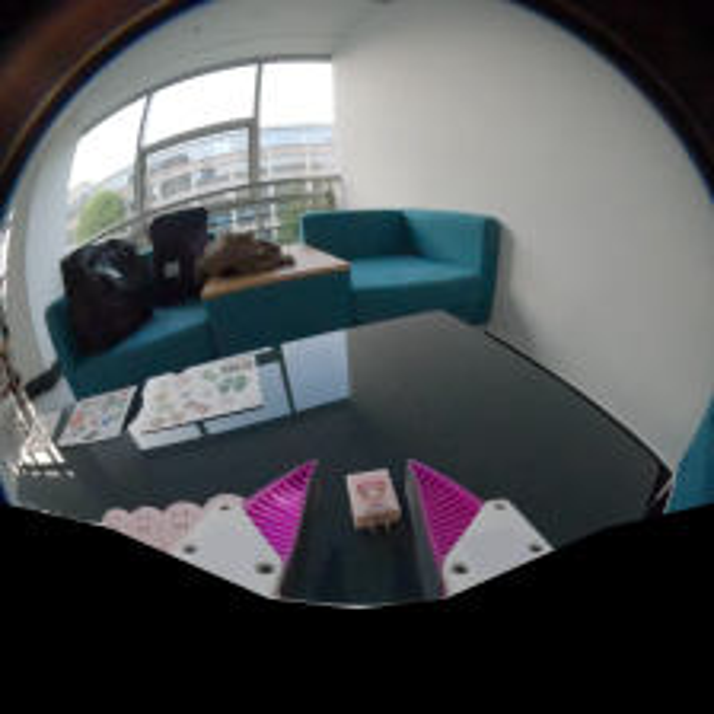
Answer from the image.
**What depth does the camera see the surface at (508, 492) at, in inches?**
Looks like 9.0 inches.

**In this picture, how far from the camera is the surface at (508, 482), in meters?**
Its depth is about 0.240 meters.

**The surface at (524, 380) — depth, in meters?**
The camera is 0.390 meters from the surface at (524, 380).

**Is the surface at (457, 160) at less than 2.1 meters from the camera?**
yes

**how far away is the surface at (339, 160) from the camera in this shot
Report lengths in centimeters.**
About 228.2 centimeters from the camera.

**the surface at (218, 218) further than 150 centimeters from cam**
yes

